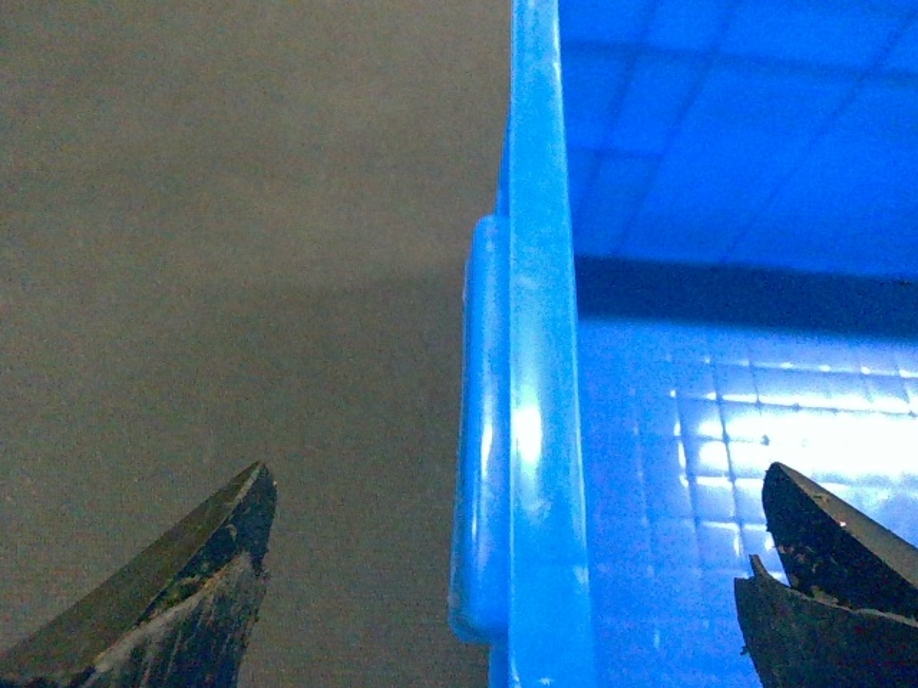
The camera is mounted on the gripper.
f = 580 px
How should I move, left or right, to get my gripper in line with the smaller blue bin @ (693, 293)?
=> Going by the photo, right.
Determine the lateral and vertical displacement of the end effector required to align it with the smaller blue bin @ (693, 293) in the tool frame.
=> It's 11.7 centimetres right and 6.6 centimetres down in the gripper's frame.
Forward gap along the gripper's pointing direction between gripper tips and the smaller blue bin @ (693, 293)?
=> Roughly 22.5 centimetres ahead of the tips.
